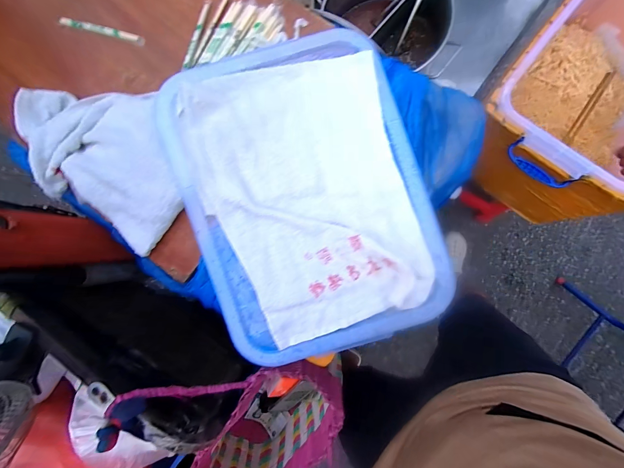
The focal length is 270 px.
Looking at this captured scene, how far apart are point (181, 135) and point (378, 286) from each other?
38.8cm

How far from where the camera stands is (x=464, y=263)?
1.297 m

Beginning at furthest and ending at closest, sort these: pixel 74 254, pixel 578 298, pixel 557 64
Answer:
pixel 578 298 > pixel 557 64 > pixel 74 254

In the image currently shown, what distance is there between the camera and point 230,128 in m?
0.424

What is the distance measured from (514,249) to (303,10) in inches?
53.80

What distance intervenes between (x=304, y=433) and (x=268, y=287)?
51.6 cm

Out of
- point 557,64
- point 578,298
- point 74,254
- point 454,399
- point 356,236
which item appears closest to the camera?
point 356,236

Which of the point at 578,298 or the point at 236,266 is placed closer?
the point at 236,266

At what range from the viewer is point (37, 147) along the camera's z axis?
49.6 centimetres

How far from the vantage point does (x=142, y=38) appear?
519 millimetres

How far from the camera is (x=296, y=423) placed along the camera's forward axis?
0.761 meters

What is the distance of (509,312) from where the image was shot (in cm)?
130.2

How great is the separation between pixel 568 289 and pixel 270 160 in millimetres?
1552

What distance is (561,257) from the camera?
1299 millimetres

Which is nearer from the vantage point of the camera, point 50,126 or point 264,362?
point 264,362

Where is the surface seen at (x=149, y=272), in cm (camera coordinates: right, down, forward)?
(-30.3, 7.3, 50.9)

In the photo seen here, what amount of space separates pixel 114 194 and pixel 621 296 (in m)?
1.973

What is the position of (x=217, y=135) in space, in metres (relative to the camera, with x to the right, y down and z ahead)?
(-0.147, -0.152, 0.424)

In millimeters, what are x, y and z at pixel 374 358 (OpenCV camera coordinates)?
(310, 620, 1358)

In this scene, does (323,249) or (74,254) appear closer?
(323,249)

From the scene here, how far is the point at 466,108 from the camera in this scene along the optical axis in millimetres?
446

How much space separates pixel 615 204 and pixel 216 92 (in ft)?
2.768

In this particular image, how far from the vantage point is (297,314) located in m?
0.442
